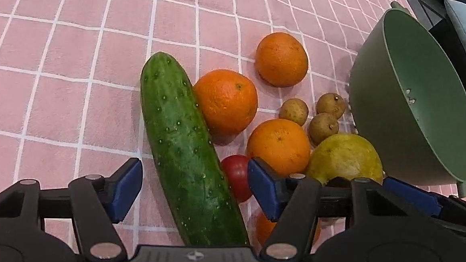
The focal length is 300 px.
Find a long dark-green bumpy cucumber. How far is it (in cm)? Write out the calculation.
Location: (189, 154)
Edge pixels: (155, 166), (213, 144)
Size in the image = sqrt((213 - 155)^2 + (166 - 144)^2) = 62 px
Actual size: about 3.6 cm
Depth = focal length * actual size / size in the image = 300 * 3.6 / 62 = 17.4 cm
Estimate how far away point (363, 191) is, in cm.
8.3
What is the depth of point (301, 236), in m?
0.065
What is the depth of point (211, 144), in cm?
17.4
